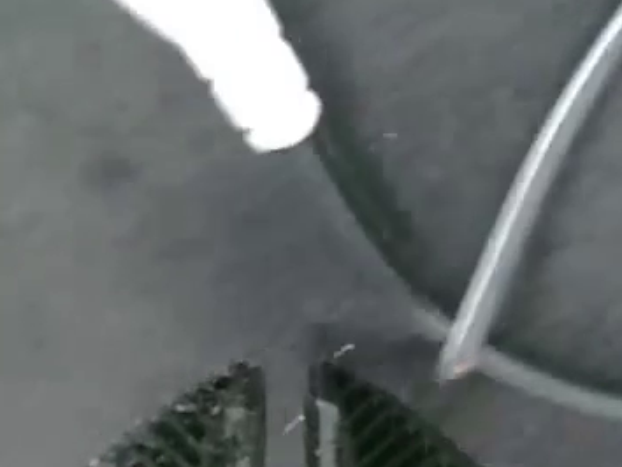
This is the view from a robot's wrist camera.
Pick the nearer of the spot at pixel <216, 288> and the spot at pixel <208, 460>. -> the spot at pixel <208, 460>
Can you see whether the spot at pixel <397, 130> or the spot at pixel <394, 376> is farther from the camera? -> the spot at pixel <394, 376>
closer to camera: the spot at pixel <470, 366> or the spot at pixel <577, 90>? -> the spot at pixel <577, 90>
Give me the range from the camera to the spot at pixel <234, 193>. In inches, please. -> 4.7 inches
